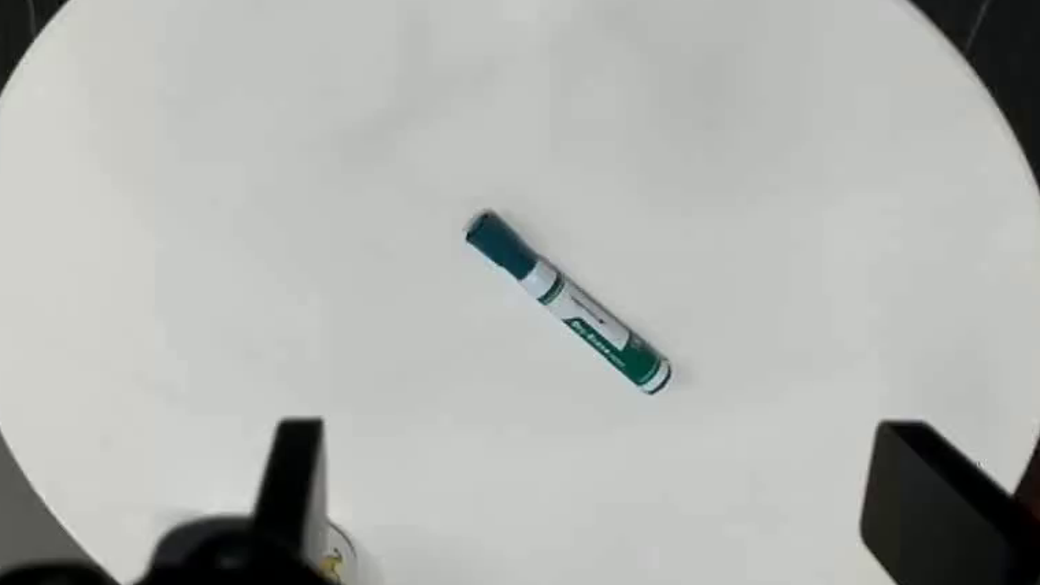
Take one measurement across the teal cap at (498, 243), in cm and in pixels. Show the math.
Physical size ~ 3.9 cm
Endpoints: (474, 220), (528, 273)
Size in the image = sqrt((528 - 474)**2 + (273 - 220)**2) = 76 px
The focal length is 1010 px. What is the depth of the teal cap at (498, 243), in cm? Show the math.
Depth = focal length * physical size / size in the image = 1010 * 3.9 / 76 = 51.8 cm
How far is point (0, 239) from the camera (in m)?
0.553
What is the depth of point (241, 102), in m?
0.487
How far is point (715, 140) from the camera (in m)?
0.468
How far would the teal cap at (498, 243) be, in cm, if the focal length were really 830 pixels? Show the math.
Depth = focal length * physical size / size in the image = 830 * 3.9 / 76 = 42.6 cm
